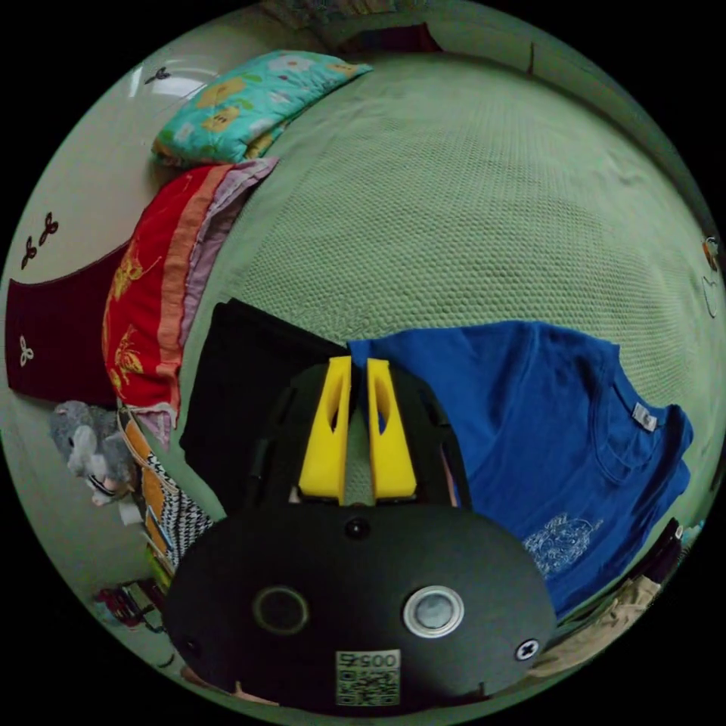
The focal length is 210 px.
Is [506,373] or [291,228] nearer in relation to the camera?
[506,373]

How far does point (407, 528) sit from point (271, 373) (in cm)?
20.5

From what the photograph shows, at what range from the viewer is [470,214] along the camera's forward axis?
177 millimetres

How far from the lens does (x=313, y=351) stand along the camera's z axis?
205mm

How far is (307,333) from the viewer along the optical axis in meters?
0.215

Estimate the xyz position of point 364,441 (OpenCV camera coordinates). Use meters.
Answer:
(-0.002, 0.069, 0.189)

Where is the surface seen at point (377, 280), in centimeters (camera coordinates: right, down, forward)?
(1.1, -8.8, 20.7)

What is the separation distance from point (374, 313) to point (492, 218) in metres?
0.167

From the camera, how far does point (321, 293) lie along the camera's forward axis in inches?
9.18

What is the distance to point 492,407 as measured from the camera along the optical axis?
0.163m

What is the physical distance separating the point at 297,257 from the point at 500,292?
24.2cm

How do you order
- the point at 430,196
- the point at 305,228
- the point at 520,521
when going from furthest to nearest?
1. the point at 305,228
2. the point at 430,196
3. the point at 520,521

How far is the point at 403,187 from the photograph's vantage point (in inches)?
8.07

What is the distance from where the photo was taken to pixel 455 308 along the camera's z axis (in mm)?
181

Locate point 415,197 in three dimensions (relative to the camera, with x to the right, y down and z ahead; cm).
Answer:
(5.7, -19.9, 19.9)

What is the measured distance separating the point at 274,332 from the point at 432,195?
0.796 ft

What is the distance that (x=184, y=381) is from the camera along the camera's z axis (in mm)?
310

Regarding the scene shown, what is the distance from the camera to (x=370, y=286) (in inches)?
8.27

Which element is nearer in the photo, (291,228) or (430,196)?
(430,196)

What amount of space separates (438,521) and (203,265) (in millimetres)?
472

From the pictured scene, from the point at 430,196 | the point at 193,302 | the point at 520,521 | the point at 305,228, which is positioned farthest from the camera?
the point at 193,302

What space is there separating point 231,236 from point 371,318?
0.339m
